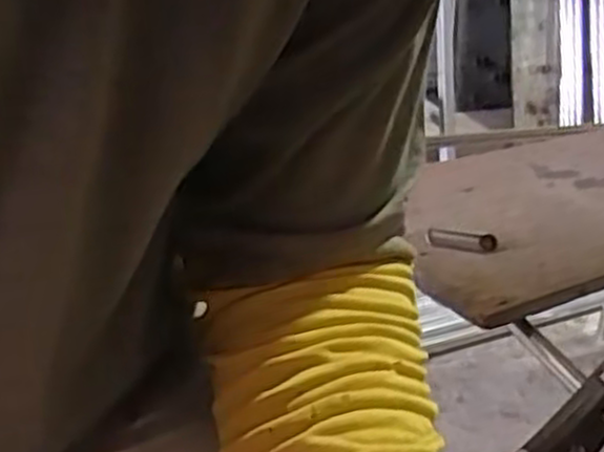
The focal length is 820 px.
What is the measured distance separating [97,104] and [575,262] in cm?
66.0

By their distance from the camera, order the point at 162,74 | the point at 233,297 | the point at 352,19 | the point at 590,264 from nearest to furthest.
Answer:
the point at 162,74
the point at 352,19
the point at 233,297
the point at 590,264

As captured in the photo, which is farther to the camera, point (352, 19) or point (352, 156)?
point (352, 156)

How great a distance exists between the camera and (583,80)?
2445 mm

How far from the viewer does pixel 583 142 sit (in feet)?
3.785

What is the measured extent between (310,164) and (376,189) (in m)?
0.040

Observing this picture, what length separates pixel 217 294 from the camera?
38.0cm

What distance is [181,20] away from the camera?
0.795ft

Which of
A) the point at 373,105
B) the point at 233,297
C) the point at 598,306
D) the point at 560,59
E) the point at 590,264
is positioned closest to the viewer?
the point at 373,105

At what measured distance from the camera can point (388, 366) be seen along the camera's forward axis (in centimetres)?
33.4

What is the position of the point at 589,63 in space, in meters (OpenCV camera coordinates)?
(0.868, -0.490, 2.456)

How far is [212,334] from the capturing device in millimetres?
378

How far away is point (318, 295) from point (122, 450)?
0.120 meters

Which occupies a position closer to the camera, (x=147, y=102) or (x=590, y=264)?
(x=147, y=102)

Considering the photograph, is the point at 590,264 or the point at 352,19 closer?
the point at 352,19

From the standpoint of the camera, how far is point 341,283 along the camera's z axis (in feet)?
1.169

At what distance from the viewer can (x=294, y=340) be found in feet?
1.113

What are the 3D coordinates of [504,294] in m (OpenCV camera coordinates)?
(0.185, 0.062, 0.737)

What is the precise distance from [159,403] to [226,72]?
19.7cm

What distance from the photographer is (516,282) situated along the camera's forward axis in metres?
0.760

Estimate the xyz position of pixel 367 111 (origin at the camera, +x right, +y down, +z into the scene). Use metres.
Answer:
(0.025, -0.045, 0.320)

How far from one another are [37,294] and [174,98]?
0.079m
